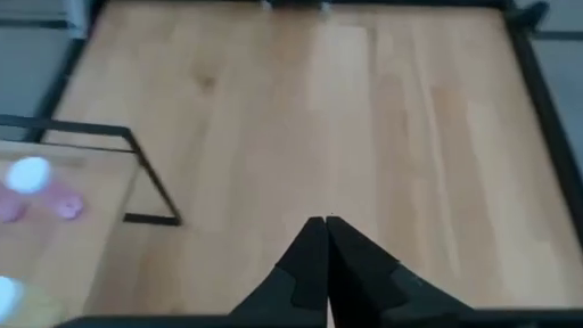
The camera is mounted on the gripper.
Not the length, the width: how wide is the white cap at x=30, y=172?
Looks like 3.0 centimeters.
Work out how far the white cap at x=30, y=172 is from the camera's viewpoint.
It's about 26.2 centimeters away.
